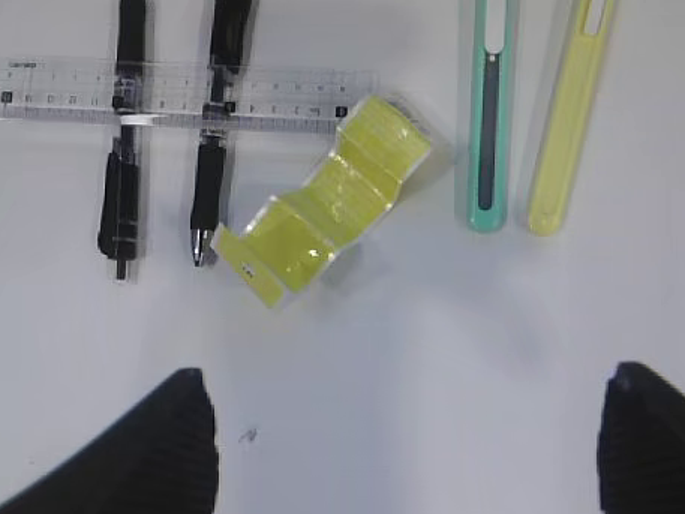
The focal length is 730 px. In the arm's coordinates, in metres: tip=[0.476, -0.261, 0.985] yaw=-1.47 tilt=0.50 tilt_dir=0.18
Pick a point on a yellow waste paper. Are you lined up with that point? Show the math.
Yellow waste paper: at (324, 201)
Going straight down, the gripper lands at: (413, 321)
Offset right in the picture ≈ -0.040 m
Offset up in the picture ≈ 0.054 m
Picture right, in the arm's axes = (cos(yaw), sin(yaw)) = (cos(-1.47), sin(-1.47)) = (0.101, -0.995)
Picture up, in the arm's axes = (-sin(yaw), cos(yaw)) = (0.995, 0.101)
Move = offset right * picture right + offset up * picture up = -0.040 * (0.101, -0.995) + 0.054 * (0.995, 0.101) = (0.050, 0.045) m
Target = tip + move = (0.476, -0.261) + (0.050, 0.045) = (0.526, -0.216) m
Length of the move = sqrt(0.050^2 + 0.045^2) = 0.067 m
Lined up (within 0.02 m)? 0.067 >= 0.02, so no
